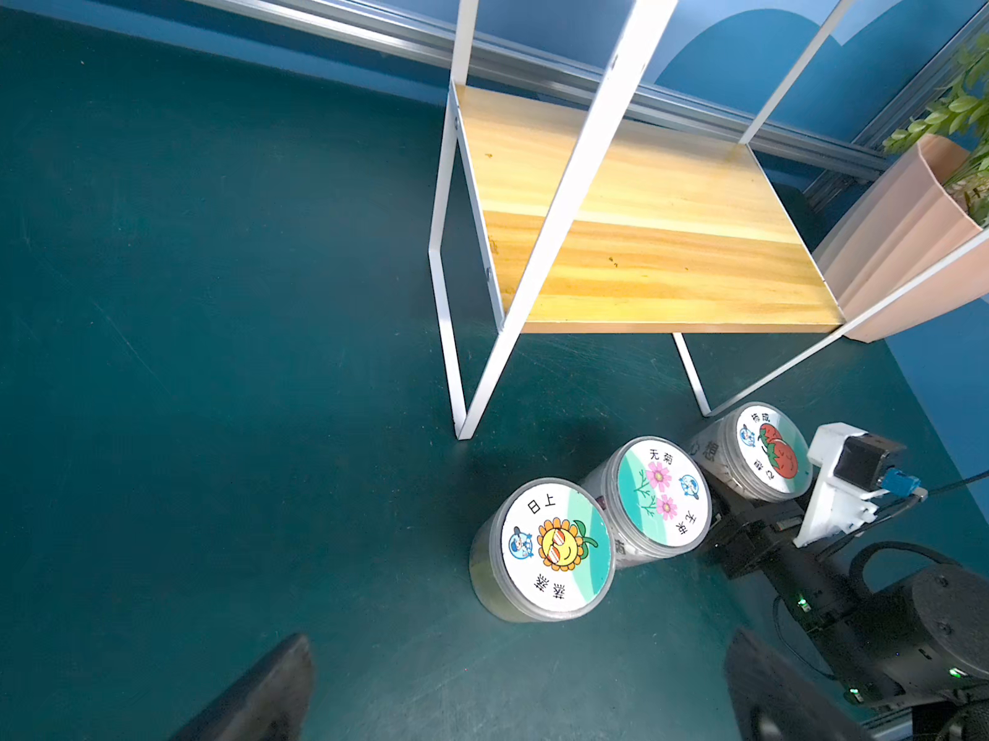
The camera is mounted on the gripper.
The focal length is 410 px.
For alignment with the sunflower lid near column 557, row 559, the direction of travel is right.
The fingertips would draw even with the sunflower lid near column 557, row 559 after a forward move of 122 mm.
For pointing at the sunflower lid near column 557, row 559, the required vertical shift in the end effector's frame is down.
